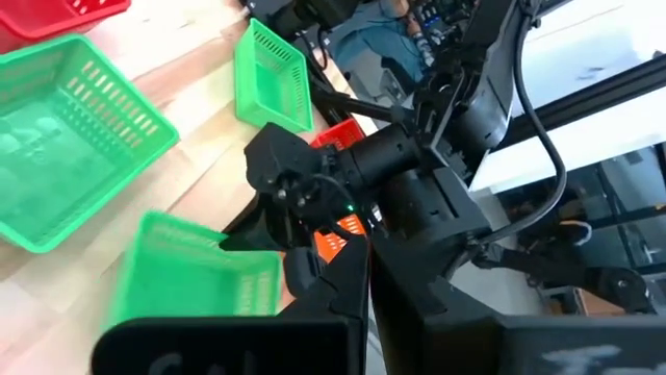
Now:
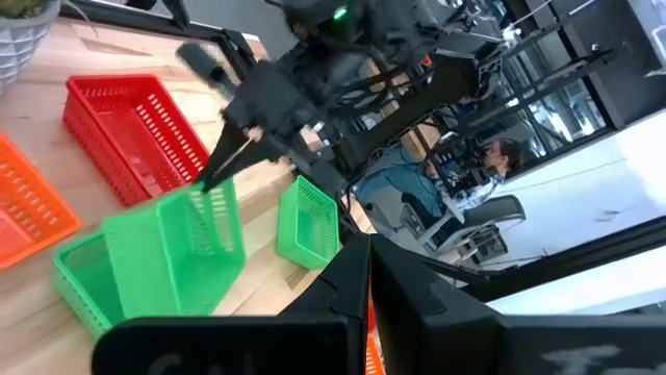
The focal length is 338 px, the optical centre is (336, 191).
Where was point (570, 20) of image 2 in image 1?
out of view
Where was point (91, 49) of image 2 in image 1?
out of view
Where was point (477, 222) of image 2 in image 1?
hidden
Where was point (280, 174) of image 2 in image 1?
[230, 21]
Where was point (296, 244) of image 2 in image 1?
[257, 104]
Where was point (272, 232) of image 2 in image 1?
[229, 93]
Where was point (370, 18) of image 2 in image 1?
moved
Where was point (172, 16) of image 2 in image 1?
out of view
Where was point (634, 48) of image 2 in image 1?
out of view
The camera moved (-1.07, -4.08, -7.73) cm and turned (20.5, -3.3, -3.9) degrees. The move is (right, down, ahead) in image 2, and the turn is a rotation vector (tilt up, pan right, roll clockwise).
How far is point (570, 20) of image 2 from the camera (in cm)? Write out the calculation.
Same point in image 1: out of view, so can't triangulate
Estimated depth ~ 372.5 cm
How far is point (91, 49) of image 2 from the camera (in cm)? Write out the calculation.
Same point in image 1: out of view, so can't triangulate
Estimated depth ~ 45.2 cm
